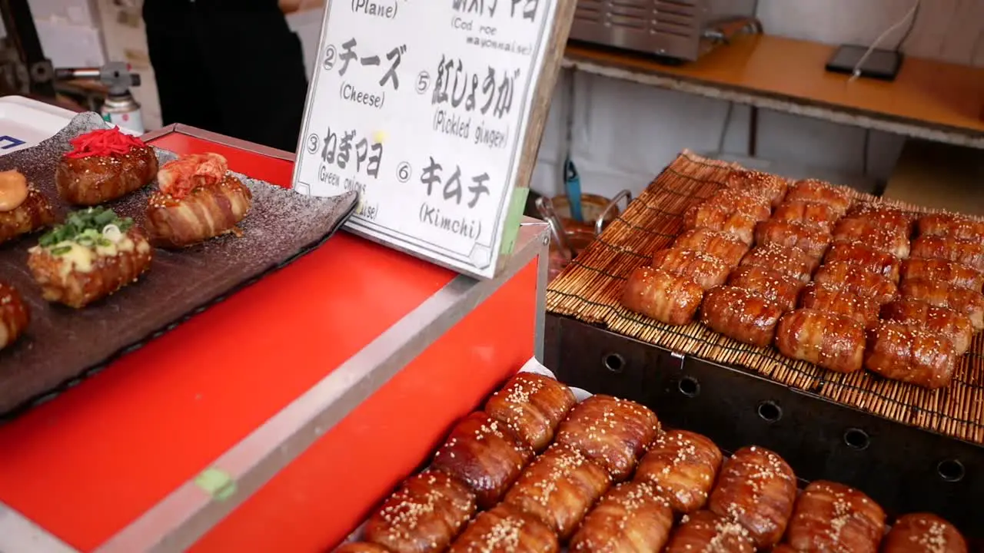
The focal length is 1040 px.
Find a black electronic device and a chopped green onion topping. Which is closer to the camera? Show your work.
Black electronic device: at (866, 61), depth ≈ 156.8 cm
Chopped green onion topping: at (84, 228), depth ≈ 74.8 cm
Compare the depths: 74.8 < 156.8
Closer: chopped green onion topping
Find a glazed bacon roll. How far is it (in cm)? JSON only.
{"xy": [88, 257], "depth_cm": 70.8}
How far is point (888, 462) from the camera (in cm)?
94.5
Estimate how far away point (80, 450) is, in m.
0.629
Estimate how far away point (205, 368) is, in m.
0.689
